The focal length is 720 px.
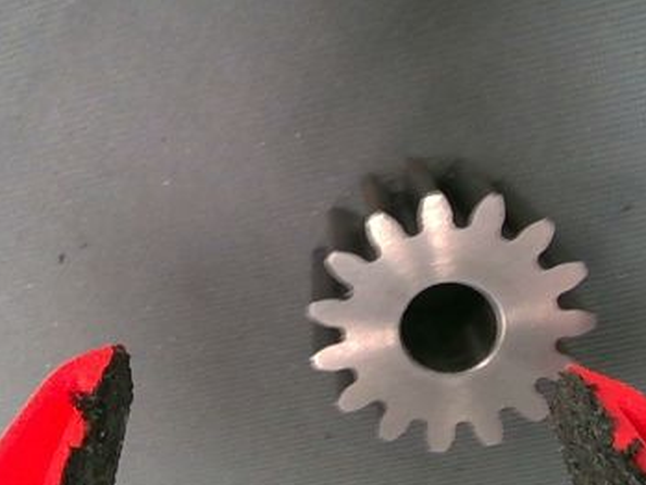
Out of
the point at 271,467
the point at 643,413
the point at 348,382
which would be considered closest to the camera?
the point at 643,413

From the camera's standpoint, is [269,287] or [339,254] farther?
[269,287]

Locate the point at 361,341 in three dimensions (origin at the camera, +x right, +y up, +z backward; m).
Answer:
(0.006, -0.015, -0.109)

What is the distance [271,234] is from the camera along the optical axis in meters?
0.128

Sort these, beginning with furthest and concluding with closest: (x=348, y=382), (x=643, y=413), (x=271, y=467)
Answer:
(x=271, y=467), (x=348, y=382), (x=643, y=413)

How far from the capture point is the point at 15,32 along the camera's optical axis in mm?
117

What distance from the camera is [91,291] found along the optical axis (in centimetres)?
13.1

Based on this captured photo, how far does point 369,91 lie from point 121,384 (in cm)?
6.2

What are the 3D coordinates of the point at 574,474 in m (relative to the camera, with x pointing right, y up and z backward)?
(0.033, -0.030, -0.097)

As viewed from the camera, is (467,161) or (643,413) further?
(467,161)

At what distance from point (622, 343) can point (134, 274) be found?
3.57 inches

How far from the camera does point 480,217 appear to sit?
10.3cm

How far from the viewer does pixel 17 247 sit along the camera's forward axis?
128 mm

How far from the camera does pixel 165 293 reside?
5.18 inches

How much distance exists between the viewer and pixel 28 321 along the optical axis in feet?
0.436

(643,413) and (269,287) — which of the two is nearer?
(643,413)

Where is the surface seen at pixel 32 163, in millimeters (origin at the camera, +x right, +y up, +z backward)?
(-51, 14, -124)

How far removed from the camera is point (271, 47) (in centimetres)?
11.8

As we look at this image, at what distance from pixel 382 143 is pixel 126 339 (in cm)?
6.0

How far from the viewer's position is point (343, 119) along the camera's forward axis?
122mm

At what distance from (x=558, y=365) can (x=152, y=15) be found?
0.085m

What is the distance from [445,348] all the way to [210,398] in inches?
1.92

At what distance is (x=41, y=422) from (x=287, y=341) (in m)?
0.062
